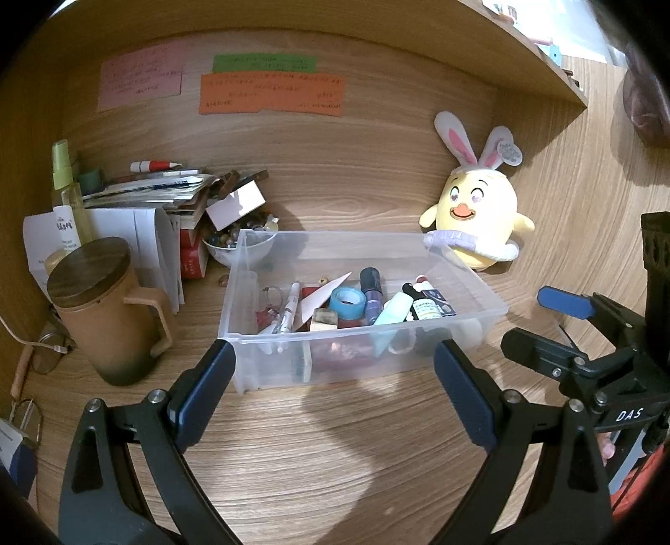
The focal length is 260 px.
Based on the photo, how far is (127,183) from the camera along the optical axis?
0.222m

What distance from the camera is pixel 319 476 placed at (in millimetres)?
145

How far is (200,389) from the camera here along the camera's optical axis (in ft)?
0.247

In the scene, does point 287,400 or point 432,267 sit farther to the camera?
point 432,267

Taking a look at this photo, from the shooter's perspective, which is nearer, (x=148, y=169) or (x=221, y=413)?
(x=221, y=413)

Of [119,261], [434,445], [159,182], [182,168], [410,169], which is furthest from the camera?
[410,169]

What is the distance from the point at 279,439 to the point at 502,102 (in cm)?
62.9

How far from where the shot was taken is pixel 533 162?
326mm

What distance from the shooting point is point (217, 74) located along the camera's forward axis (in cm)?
25.1

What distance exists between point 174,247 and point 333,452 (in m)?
0.262

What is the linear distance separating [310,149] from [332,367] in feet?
1.013

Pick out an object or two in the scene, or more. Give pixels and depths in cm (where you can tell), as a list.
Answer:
- clear plastic bin (360,336)
- sticky notes (271,94): 29.4 cm

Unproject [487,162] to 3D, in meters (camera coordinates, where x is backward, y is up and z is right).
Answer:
(-0.368, 0.192, 0.269)

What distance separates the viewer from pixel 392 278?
36.6 centimetres

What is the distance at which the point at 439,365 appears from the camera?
105mm

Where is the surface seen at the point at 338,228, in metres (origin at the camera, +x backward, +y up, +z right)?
(-0.448, 0.075, 0.006)

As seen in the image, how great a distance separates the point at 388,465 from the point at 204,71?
0.488 m

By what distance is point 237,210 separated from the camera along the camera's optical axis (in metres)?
0.302
